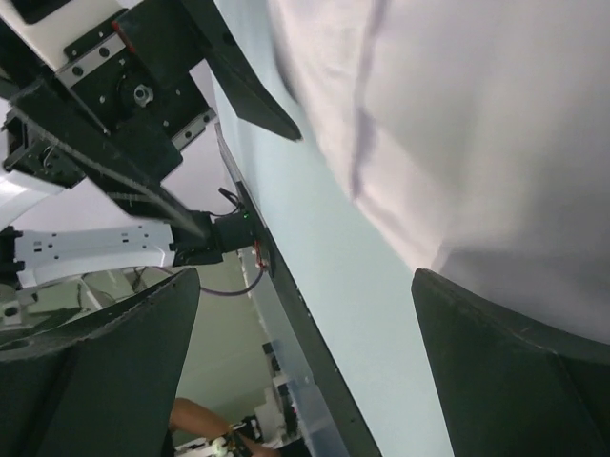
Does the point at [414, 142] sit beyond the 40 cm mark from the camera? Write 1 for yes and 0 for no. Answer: 0
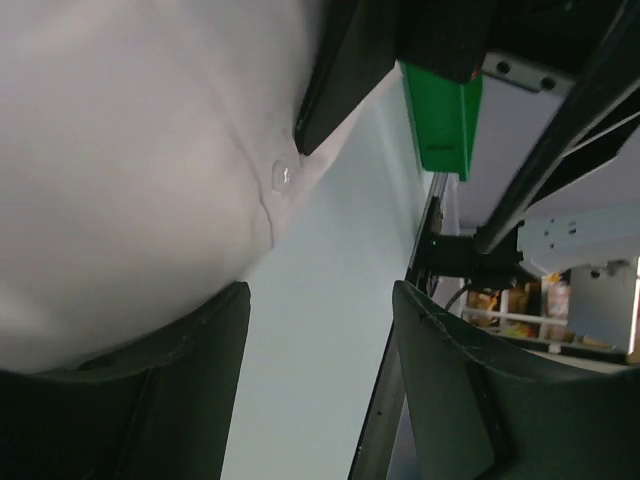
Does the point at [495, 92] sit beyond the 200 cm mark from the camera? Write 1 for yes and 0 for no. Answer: 0
